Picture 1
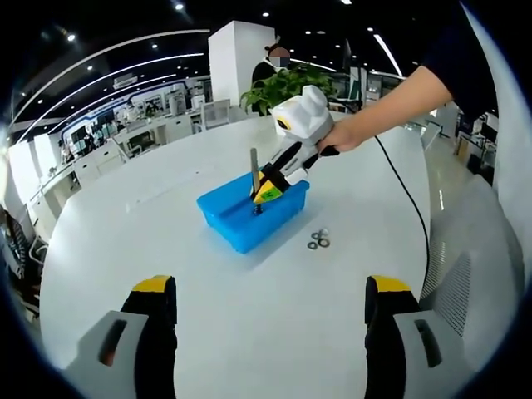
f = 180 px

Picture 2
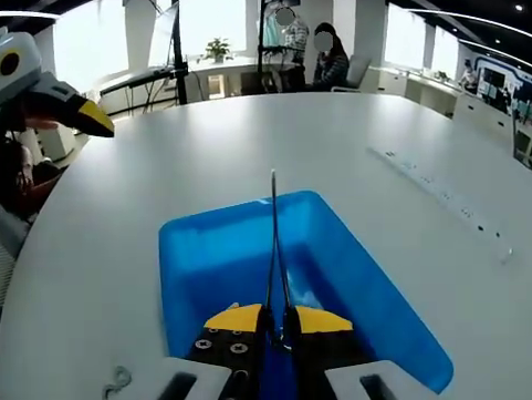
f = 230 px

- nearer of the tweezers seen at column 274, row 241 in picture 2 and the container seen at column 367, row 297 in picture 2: The container.
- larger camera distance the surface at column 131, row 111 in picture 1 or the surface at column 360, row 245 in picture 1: The surface at column 131, row 111 in picture 1.
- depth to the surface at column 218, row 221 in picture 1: 241 millimetres.
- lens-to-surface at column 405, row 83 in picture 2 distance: 2212 millimetres.
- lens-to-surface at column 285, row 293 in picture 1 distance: 194 millimetres.
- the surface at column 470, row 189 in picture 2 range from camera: 274 millimetres.
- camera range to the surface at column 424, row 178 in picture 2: 297 millimetres.
